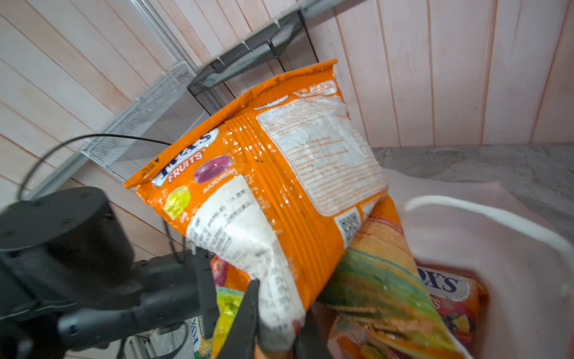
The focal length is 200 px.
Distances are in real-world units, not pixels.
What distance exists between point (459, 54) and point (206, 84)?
52.6 centimetres

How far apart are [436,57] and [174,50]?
69.2cm

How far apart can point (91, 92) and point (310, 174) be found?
2.282 feet

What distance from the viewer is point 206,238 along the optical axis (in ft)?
0.28

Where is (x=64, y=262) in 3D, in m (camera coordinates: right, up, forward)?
(-0.126, -0.049, 0.121)

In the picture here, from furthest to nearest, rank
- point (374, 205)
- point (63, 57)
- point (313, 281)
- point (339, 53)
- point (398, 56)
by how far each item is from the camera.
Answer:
1. point (63, 57)
2. point (339, 53)
3. point (398, 56)
4. point (374, 205)
5. point (313, 281)

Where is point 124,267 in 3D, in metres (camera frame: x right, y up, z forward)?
(-0.115, -0.066, 0.156)

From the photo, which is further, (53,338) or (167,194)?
(53,338)

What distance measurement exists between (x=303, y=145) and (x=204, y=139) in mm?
53

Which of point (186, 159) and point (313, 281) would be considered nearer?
point (313, 281)

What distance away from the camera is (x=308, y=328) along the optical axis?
0.06 meters

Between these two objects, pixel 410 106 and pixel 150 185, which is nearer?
pixel 150 185

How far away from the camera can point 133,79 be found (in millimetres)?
593

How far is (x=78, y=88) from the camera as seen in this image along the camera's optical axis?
514 millimetres

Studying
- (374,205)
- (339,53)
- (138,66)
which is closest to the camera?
(374,205)

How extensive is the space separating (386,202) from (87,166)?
703 mm

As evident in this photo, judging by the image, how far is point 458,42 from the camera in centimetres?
33.2

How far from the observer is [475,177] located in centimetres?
39.1

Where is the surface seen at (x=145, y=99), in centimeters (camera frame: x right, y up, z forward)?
(-36.3, 20.6, 57.4)

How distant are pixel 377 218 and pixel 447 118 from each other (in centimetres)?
47.4

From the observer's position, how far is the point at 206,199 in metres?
0.09

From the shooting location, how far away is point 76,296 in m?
0.13

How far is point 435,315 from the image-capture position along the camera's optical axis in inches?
2.82
